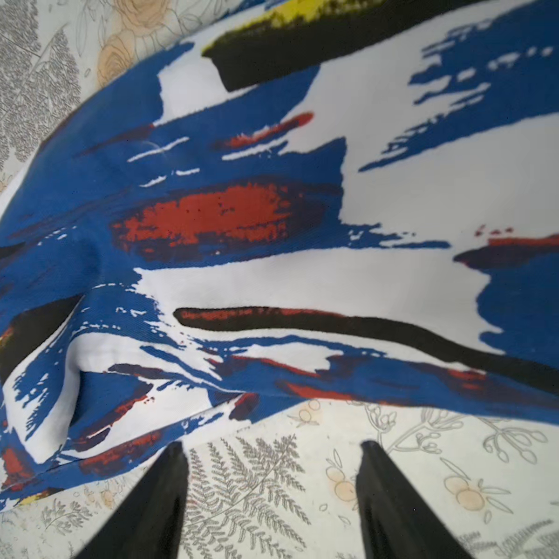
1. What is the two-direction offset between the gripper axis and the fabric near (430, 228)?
Right: 2.5 inches; up: 1.9 inches.
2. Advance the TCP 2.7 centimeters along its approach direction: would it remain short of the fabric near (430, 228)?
Yep.
